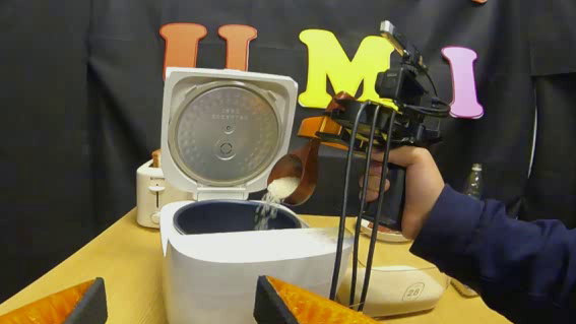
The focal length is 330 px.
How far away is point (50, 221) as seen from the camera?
2.404 ft

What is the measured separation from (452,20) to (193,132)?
1067 mm

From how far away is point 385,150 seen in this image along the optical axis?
1.123ft

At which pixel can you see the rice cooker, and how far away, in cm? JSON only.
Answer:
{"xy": [245, 270], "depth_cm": 29.1}

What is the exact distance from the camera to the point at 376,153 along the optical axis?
1.232 ft

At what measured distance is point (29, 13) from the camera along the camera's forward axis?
565 mm

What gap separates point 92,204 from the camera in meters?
0.900

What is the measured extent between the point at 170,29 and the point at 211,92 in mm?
580

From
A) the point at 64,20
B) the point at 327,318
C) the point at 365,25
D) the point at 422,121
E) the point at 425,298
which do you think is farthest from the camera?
the point at 365,25

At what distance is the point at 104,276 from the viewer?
42.6 centimetres

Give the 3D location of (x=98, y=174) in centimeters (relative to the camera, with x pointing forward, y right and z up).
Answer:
(89.5, -59.2, -5.1)

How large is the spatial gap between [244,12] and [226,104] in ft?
1.934

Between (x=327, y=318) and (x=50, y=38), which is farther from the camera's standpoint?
(x=50, y=38)

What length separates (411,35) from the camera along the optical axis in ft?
3.228

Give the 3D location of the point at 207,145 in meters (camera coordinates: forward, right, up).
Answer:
(0.512, -0.129, 0.030)

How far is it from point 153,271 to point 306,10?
3.023ft

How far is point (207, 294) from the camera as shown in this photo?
0.947ft

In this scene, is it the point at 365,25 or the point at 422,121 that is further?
the point at 365,25
